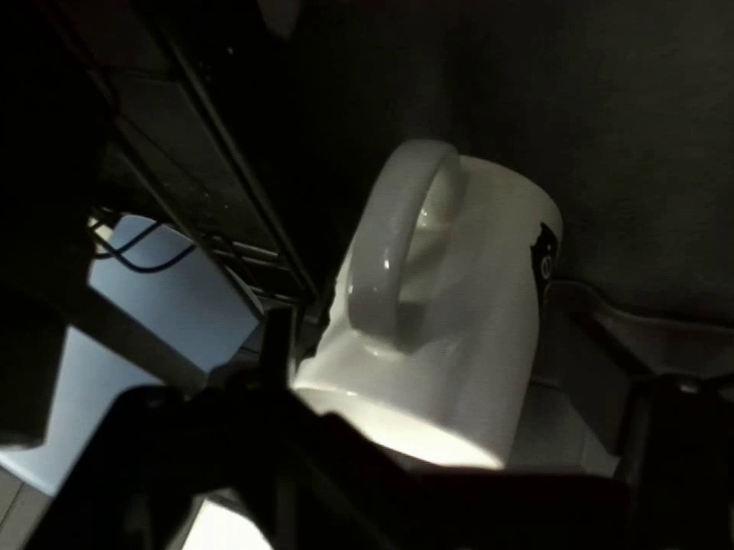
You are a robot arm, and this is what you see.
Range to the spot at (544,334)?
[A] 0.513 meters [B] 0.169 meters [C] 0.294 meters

C

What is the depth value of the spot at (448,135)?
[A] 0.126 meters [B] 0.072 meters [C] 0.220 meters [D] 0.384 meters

C

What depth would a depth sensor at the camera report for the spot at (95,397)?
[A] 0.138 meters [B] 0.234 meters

B

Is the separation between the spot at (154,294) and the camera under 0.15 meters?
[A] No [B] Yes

A

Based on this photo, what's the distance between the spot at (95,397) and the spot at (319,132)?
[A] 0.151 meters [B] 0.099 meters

A

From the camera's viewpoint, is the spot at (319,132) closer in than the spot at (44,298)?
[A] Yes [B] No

B

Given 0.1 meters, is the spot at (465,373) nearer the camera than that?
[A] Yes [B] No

B

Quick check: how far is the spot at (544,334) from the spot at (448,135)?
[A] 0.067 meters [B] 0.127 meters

B

